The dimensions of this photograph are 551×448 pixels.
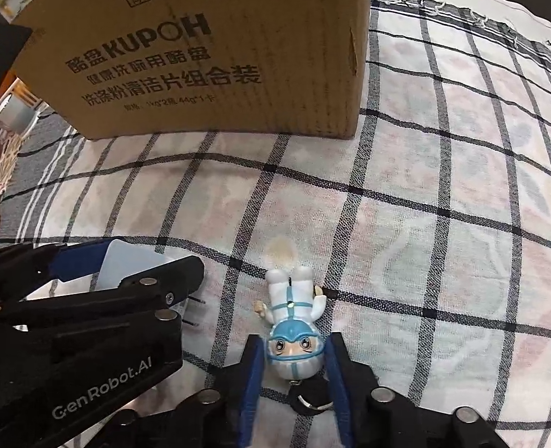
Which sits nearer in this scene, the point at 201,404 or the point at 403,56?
the point at 201,404

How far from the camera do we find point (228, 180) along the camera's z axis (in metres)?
0.17

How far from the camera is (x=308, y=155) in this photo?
165 mm

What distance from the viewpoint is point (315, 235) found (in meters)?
0.15

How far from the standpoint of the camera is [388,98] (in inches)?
6.79

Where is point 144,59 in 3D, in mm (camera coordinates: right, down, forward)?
(-69, -89, 120)

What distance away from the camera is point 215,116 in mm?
167

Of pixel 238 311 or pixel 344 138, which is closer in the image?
pixel 238 311

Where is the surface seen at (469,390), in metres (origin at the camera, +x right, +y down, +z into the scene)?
(0.100, 0.082, 0.101)

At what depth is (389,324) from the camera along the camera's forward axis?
0.12 meters

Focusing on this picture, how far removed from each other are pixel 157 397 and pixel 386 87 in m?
0.25

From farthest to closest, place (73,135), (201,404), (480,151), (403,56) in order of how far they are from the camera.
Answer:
1. (73,135)
2. (403,56)
3. (480,151)
4. (201,404)

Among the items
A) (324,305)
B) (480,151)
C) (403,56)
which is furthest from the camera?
(403,56)

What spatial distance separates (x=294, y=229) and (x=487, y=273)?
11.0 cm

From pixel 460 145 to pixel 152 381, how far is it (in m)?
0.20

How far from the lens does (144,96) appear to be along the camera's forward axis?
152mm

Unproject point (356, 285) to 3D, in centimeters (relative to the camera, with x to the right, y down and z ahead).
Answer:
(4.0, 3.0, 13.3)

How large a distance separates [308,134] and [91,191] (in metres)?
0.17

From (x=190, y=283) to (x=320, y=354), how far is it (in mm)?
70

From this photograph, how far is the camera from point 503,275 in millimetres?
118

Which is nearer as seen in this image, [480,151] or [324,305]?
[324,305]

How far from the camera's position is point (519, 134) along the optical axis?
14.7 cm

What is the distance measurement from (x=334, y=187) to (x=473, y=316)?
10.3cm
